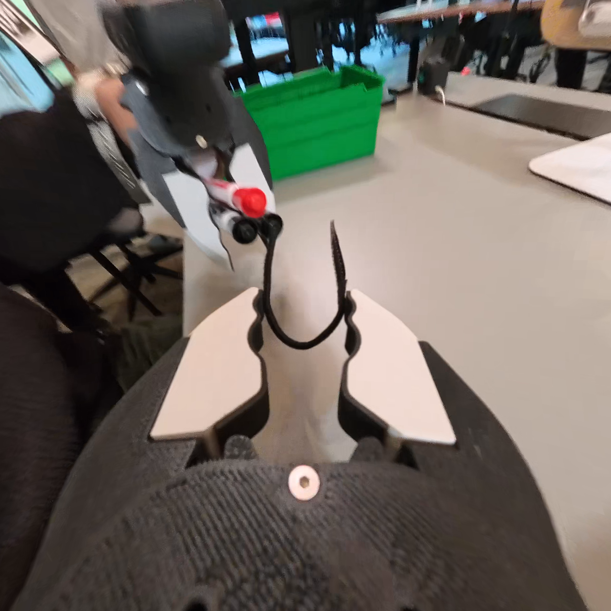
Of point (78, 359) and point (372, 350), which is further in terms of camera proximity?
point (78, 359)

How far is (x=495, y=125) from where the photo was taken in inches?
17.61

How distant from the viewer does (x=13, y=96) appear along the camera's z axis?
3266 mm

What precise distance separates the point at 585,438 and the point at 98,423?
37.4cm

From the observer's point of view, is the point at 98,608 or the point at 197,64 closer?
the point at 98,608

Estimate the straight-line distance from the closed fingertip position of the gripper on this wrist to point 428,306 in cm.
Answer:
14.1

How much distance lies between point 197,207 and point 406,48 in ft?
21.822

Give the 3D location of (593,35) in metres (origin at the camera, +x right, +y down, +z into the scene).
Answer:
(0.266, -0.249, 0.236)

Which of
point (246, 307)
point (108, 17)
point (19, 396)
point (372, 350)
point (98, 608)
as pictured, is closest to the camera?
point (98, 608)

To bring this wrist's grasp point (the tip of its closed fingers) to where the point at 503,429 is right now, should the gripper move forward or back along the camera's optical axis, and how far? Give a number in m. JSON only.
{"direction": "back", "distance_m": 0.081}

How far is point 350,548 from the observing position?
0.139ft

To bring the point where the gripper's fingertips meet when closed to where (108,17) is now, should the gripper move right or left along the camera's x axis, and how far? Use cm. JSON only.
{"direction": "left", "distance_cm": 10.5}

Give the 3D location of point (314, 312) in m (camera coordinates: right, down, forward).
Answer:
(0.009, 0.007, 0.250)

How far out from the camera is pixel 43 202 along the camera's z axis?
0.262 meters

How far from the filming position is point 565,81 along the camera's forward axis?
1.541 meters

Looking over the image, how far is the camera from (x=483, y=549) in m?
0.043

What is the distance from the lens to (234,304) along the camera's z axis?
0.112 meters

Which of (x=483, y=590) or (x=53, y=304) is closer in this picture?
(x=483, y=590)

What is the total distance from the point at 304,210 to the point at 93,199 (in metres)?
0.249

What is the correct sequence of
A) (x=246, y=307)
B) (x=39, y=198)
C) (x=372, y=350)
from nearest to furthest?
1. (x=372, y=350)
2. (x=246, y=307)
3. (x=39, y=198)

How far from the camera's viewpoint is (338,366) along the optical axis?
20.9cm

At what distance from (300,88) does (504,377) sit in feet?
2.021

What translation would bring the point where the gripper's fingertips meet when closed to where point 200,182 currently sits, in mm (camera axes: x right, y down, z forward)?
(-84, -92, 61)

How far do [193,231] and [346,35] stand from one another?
4.937 meters

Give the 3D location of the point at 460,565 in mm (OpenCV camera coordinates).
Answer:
(25, 42, 41)

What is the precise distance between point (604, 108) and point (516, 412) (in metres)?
0.577

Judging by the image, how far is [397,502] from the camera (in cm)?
4.8
